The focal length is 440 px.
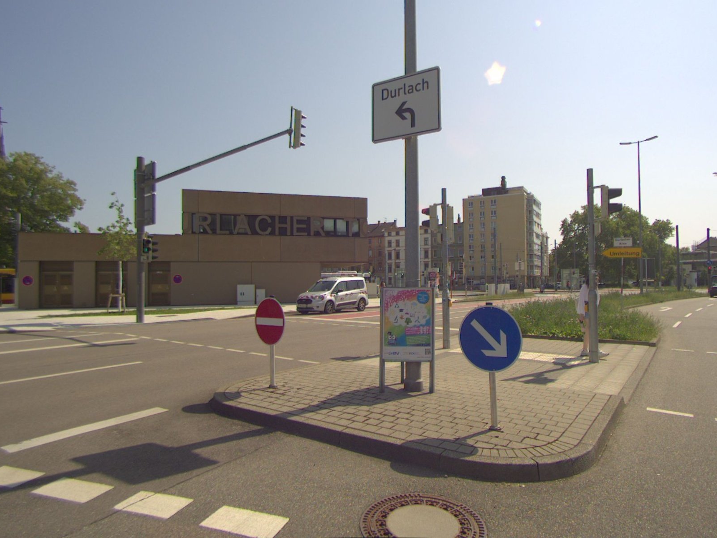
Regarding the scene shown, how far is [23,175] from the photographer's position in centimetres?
6584

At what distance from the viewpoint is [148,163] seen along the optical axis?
1775cm

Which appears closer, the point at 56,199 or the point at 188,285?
the point at 188,285

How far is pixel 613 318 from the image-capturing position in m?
12.4

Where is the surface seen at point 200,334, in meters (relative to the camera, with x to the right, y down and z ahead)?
(-4.14, 1.66, 11.81)

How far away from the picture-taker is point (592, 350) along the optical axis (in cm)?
804

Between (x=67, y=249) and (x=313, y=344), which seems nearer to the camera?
(x=313, y=344)

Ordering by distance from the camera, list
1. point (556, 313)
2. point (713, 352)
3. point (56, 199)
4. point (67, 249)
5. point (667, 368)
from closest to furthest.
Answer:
point (667, 368), point (713, 352), point (556, 313), point (67, 249), point (56, 199)

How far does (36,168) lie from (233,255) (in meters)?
52.6

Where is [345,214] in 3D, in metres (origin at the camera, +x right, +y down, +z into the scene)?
(-0.97, -3.87, 32.91)

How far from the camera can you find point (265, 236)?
103 feet

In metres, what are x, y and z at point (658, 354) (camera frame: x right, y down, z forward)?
(6.07, 1.65, 8.64)

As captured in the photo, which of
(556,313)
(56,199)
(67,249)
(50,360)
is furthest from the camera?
(56,199)

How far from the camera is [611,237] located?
15.1 metres

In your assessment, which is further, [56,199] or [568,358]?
[56,199]

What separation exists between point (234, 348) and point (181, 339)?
220cm

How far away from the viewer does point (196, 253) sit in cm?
3026

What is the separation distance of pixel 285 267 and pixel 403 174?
26.8 m

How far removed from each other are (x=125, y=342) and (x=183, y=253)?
20.8 metres

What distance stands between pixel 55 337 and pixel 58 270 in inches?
809

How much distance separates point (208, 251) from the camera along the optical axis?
30.5 metres

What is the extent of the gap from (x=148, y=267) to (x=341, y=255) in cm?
1293

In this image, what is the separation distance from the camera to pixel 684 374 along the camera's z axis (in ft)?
22.7
